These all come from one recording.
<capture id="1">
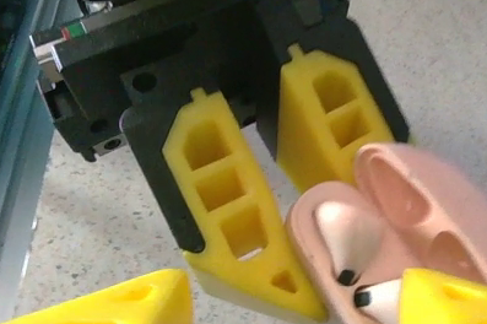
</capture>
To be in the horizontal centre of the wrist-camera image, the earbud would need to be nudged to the left.
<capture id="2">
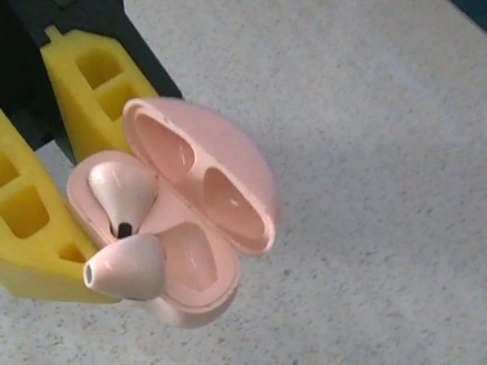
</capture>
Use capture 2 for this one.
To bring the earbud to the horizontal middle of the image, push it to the right.
